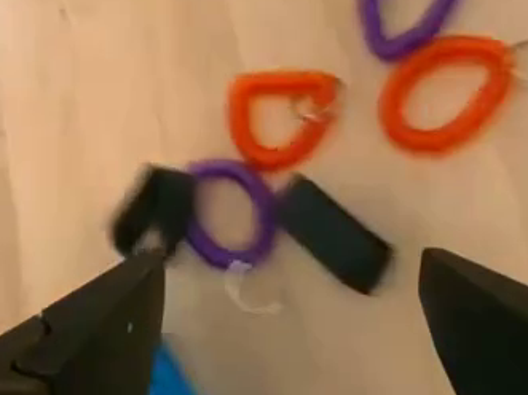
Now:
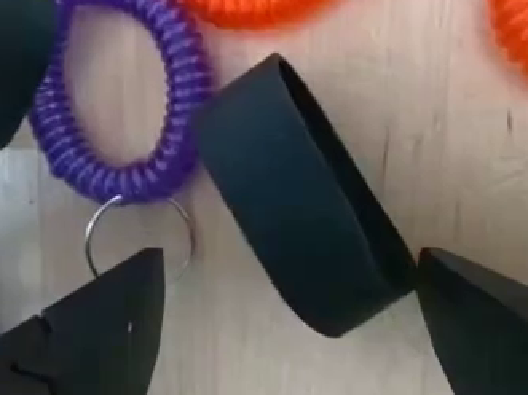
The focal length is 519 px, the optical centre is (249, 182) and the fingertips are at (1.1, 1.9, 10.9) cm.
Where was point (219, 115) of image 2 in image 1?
[282, 202]
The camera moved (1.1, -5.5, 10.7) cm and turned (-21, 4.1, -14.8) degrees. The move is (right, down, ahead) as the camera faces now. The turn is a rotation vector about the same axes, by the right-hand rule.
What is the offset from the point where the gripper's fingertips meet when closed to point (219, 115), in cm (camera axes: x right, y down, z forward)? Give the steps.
Same point in image 1: (282, 202)
Lens distortion: small
Corrected for the turn = (282, 202) rotated by (21, -4.1, 14.8) degrees = (265, 11)
Disparity in y = 11 - 115 = -104 px
Pixels from centre = 11 - 182 = -171 px
Depth = (focal length × move down - pixels from centre × move ahead) / disparity = (519 × (-5.5) - (-171) × 10.7) / (-104) = (-2854.5 - (-1829.7)) / (-104) = -1024.8 / (-104) = 9.9 cm
Right of the camera = (x - centre x) × depth / focal length = (219 - 249) × 9.9 / 519 = -0.6 cm
Down from the camera = (y - centre y) × depth / focal length = (115 - 182) × 9.9 / 519 = -1.3 cm
From the fingertips = (right, down, depth) - fingertips = (-0.6, -1.3, 9.9) - (1.1, 1.9, 10.9) = (-1.7, -3.2, -1.0) cm
If I closed now, would that point be between the fingertips? no
